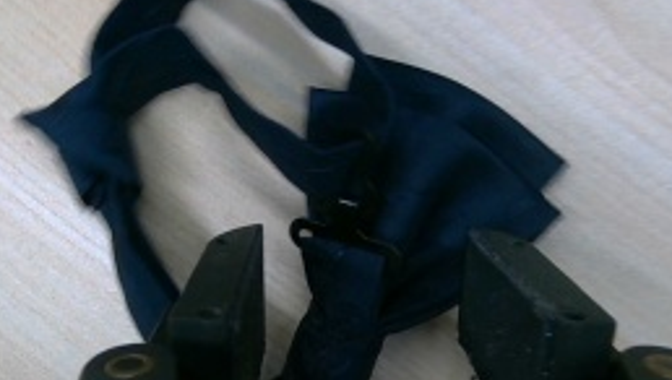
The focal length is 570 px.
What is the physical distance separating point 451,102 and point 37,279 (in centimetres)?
10.0

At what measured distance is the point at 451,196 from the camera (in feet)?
0.331

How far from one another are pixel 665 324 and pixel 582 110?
0.047m

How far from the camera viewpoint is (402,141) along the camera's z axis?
103 millimetres

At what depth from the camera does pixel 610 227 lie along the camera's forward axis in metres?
0.119

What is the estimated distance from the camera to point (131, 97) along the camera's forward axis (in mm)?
114

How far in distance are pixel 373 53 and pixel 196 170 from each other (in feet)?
0.152

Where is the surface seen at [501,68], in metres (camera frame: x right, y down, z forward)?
(0.035, -0.025, 0.122)

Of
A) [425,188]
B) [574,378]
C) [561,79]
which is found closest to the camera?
[574,378]

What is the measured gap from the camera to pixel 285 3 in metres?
0.128

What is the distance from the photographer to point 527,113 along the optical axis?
4.72 inches

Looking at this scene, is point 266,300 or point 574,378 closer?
point 574,378

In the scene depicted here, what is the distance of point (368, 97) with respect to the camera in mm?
103

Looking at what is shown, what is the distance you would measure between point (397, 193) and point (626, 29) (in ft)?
0.205

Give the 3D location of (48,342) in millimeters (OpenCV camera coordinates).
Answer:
(-67, 36, 127)

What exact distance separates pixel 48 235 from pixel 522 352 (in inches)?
4.20

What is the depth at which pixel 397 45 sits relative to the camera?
4.84 inches

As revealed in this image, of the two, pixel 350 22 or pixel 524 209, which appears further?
pixel 350 22

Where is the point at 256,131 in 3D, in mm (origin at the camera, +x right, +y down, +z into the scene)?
(-18, -13, 126)

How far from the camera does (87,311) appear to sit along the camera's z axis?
0.127 m

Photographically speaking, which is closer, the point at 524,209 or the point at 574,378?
the point at 574,378

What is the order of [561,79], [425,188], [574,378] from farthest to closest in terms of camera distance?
[561,79] > [425,188] > [574,378]

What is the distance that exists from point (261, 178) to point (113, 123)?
33 mm
